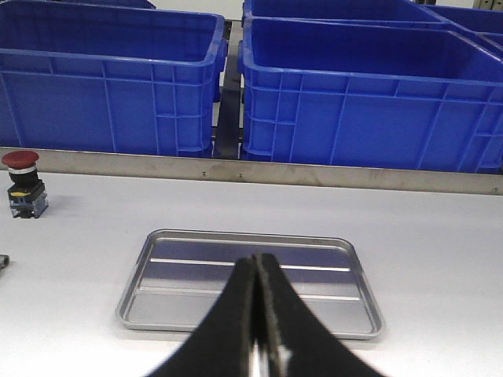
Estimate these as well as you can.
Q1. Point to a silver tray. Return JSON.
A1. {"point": [195, 280]}

